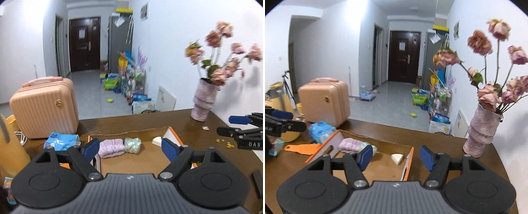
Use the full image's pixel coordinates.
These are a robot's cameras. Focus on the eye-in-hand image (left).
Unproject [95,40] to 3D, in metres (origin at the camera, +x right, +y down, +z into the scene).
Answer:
(-1.300, -2.533, 3.842)

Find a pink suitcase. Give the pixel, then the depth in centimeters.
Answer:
[44,107], 38.6 centimeters

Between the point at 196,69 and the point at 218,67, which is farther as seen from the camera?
the point at 196,69

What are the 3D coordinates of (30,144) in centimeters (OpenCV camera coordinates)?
(-47.4, 16.6, 41.9)

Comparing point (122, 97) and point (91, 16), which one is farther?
point (91, 16)

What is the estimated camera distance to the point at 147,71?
6.409ft

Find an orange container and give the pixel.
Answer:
(10, 148)

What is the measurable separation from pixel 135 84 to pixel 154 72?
1.608 ft

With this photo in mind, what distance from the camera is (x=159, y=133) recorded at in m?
0.51

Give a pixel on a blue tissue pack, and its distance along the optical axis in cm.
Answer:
[62, 141], 39.5 cm

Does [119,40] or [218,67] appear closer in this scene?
[218,67]

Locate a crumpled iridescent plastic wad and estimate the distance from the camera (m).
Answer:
[133, 145], 0.430 m

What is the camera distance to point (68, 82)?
458 millimetres

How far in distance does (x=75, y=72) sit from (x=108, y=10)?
2.68 m

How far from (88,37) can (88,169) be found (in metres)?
4.76

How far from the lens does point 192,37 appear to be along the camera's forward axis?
0.85 m

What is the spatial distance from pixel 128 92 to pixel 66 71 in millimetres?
2805

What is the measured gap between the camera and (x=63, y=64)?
128.67 inches

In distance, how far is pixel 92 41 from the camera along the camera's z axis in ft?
12.54

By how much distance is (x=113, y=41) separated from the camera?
8.310 feet

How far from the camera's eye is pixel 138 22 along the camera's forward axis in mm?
2027

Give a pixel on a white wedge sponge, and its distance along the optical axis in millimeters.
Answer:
[156, 140], 494 millimeters

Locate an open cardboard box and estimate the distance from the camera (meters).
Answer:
(131, 161), 0.421 meters
